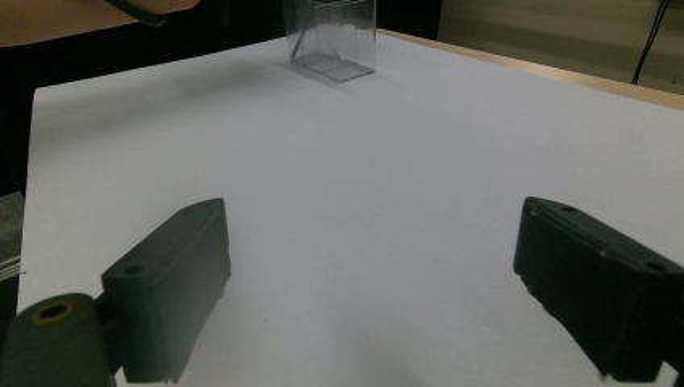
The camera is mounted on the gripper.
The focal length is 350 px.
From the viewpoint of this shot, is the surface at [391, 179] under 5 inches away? no
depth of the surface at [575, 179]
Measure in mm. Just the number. 242
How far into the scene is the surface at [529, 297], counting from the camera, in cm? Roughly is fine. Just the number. 17
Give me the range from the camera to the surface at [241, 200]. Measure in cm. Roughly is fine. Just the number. 25
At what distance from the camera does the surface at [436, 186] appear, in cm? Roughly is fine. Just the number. 25
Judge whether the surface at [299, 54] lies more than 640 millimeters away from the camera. no
